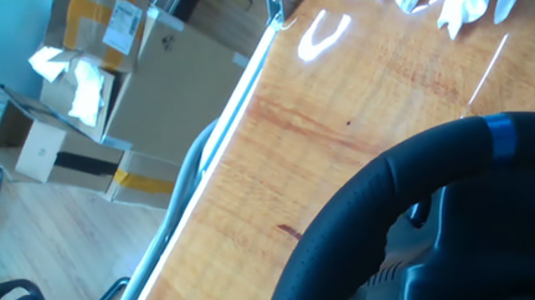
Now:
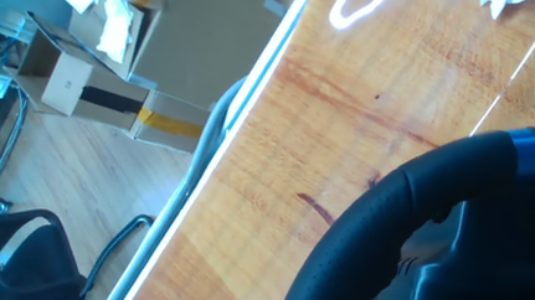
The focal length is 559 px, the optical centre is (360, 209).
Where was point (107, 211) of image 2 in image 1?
[87, 277]
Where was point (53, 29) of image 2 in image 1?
[25, 99]
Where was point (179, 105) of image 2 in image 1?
[155, 164]
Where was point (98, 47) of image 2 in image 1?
[70, 113]
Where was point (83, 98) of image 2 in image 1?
[58, 164]
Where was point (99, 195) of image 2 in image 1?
[79, 261]
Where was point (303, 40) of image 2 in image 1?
[272, 77]
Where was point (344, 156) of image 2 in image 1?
[321, 184]
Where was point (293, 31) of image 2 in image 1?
[261, 70]
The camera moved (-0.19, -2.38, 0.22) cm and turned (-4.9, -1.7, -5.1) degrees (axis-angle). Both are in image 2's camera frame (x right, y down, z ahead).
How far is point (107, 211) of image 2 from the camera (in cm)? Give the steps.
Same point in image 1: (87, 277)
Lens distortion: small
With the camera's turn undone = (87, 277) rotated by (4.9, 1.7, 5.1) degrees = (106, 205)
Parallax in y = 205 - 211 = -6 px, too small to triangulate
Depth ≈ 209.5 cm
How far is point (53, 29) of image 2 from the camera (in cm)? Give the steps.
Same point in image 1: (25, 99)
Lens distortion: small
With the camera's turn undone = (25, 99) rotated by (4.9, 1.7, 5.1) degrees = (53, 22)
Parallax in y = 22 - 29 = -7 px, too small to triangulate
Depth ≈ 163.4 cm
